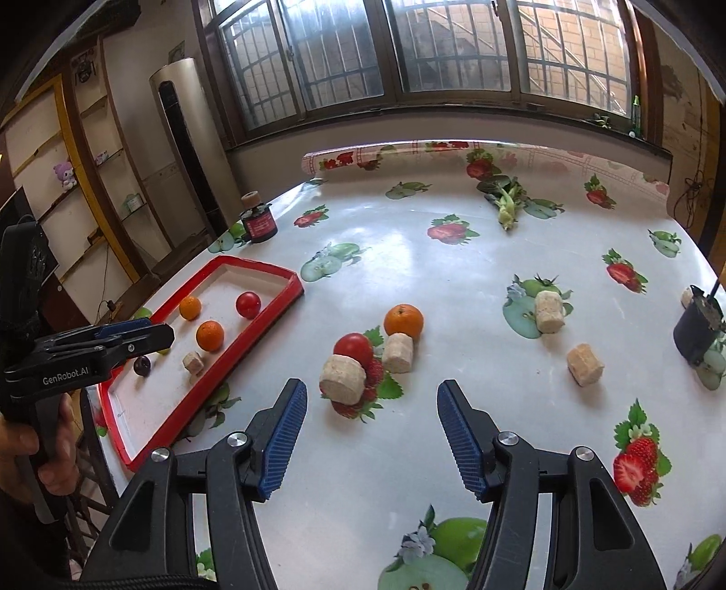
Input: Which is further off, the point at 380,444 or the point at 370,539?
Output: the point at 380,444
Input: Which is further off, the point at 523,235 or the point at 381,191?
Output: the point at 381,191
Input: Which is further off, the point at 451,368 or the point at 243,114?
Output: the point at 243,114
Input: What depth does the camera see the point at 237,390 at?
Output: approximately 25.1 centimetres
